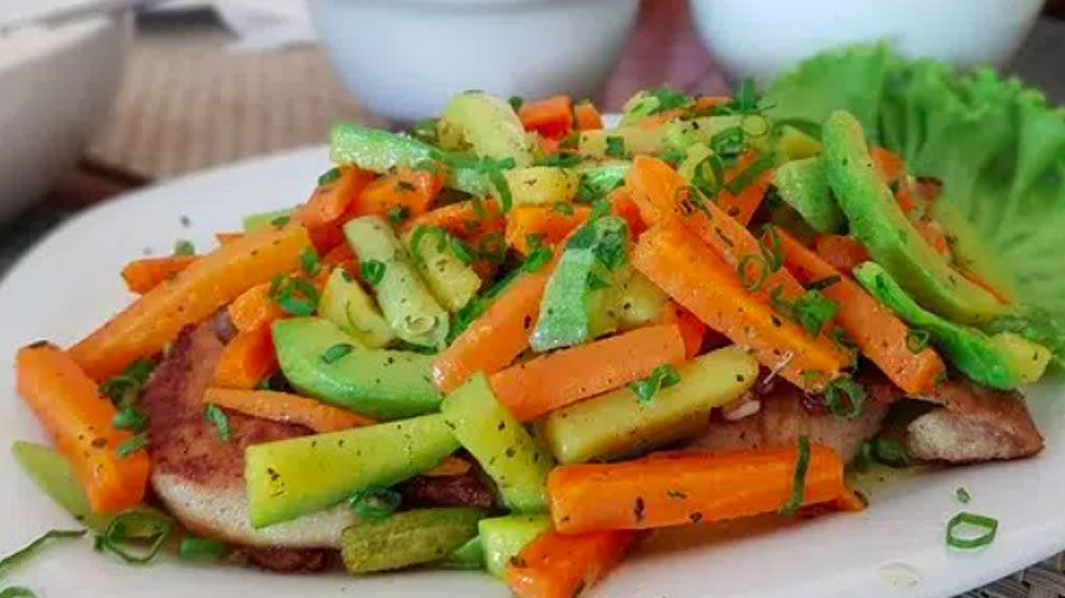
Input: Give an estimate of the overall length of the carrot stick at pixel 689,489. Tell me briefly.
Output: 6.3 centimeters.
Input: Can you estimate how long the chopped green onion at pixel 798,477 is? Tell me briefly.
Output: Probably 1.8 centimeters.
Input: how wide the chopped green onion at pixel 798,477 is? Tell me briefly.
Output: Something like 0.3 centimeters.
